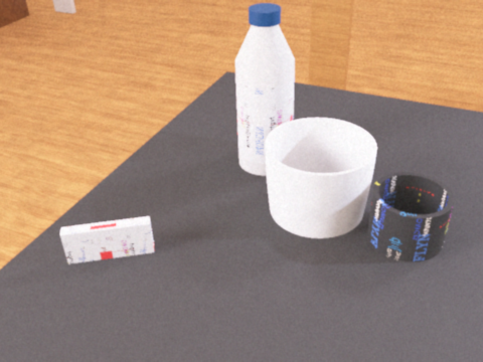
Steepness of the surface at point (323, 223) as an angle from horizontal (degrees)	85°
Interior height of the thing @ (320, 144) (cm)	7 centimeters
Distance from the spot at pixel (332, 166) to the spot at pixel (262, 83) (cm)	11 centimeters
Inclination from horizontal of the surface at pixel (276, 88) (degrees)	90°
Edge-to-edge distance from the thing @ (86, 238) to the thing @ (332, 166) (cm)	11 centimeters
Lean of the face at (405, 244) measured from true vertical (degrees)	1°
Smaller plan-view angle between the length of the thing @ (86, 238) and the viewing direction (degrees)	82°
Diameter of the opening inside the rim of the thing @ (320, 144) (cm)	9 centimeters
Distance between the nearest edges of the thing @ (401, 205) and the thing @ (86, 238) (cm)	19 centimeters
